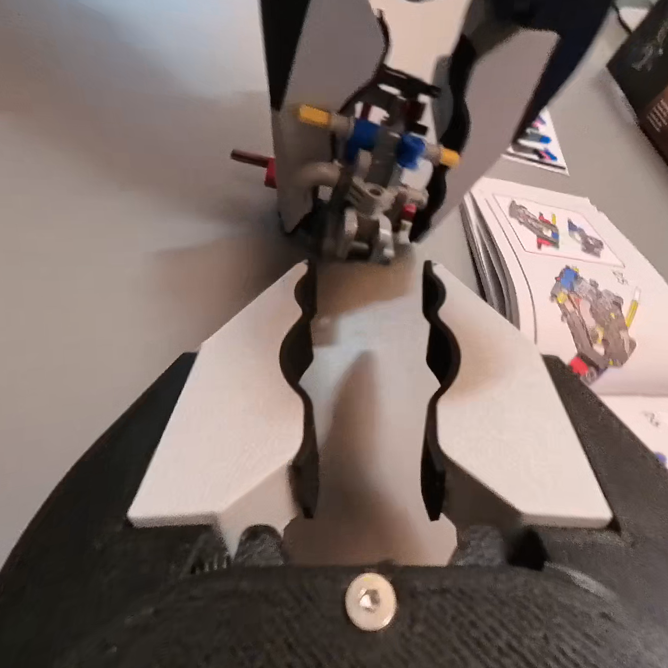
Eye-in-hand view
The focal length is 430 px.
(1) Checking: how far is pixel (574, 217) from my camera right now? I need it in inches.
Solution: 9.5in
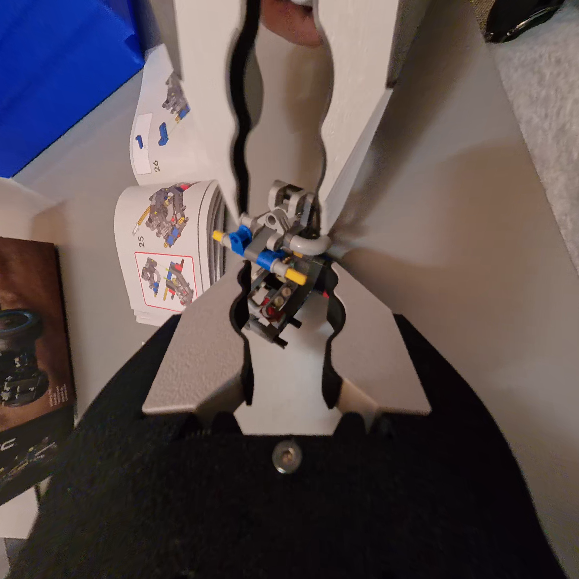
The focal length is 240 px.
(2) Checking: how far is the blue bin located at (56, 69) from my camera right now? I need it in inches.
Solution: 8.5in
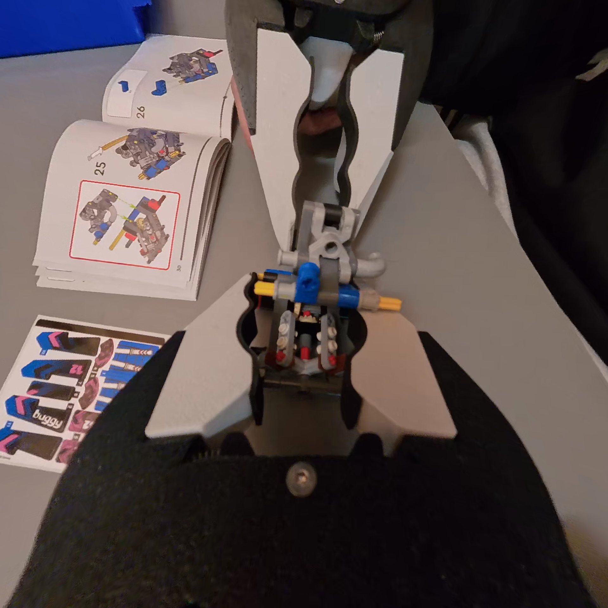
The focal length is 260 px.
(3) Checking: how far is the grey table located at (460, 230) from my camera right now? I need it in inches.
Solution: 7.5in
